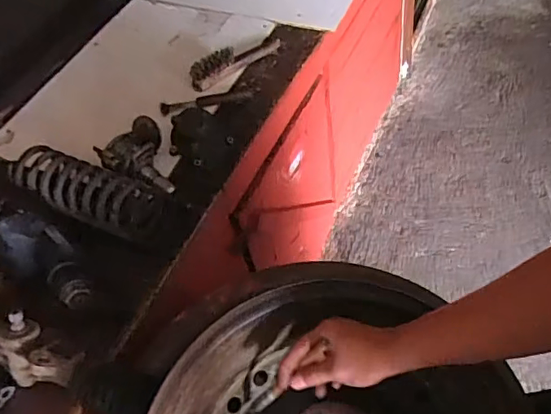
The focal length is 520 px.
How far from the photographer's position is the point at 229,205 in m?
0.959

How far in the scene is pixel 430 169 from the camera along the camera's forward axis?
1.673 metres

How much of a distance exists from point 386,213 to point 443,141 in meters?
0.354

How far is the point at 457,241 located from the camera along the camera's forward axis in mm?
1515

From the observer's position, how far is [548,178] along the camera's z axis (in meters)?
1.597

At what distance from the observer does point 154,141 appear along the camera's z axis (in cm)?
89.6

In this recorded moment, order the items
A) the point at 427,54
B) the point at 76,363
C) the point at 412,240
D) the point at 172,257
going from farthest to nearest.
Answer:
the point at 427,54 → the point at 412,240 → the point at 172,257 → the point at 76,363

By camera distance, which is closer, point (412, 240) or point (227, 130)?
point (227, 130)

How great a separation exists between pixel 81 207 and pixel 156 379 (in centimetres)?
33.1

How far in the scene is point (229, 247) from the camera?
97.1 cm

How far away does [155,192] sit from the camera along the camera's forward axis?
2.840 ft

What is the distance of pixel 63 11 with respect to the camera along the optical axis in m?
1.258

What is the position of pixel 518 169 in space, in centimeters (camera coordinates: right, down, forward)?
(80.7, -12.4, 163.2)

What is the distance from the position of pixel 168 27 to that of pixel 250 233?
50.4cm

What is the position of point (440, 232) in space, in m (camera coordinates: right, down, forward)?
(0.510, 0.079, 1.537)

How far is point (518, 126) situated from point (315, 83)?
0.956m

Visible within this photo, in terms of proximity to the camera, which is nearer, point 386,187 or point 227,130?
point 227,130

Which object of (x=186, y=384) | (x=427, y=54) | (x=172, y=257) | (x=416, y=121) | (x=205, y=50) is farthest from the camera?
(x=427, y=54)

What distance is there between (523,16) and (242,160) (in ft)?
5.743

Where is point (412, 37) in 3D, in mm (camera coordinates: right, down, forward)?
(559, -684, 2055)

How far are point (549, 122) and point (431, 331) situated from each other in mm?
1560

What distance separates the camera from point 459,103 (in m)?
1.820

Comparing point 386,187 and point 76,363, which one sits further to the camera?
point 386,187
